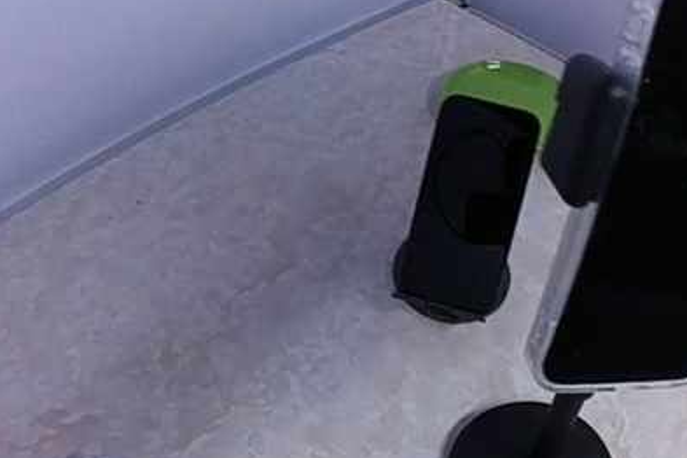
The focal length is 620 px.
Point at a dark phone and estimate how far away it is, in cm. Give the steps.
Pixel: (451, 271)
Opposite edges: (442, 312), (494, 105)
Size in pixels = √((494 − 442)² + (312 − 105)²) = 213 px
Real size ≈ 14.9 cm
Depth = focal length × real size ÷ size in pixels = 620 × 14.9 ÷ 213 = 43.4 cm
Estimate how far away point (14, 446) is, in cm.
33.4
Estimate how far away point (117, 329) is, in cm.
41.3
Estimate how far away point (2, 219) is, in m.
0.477
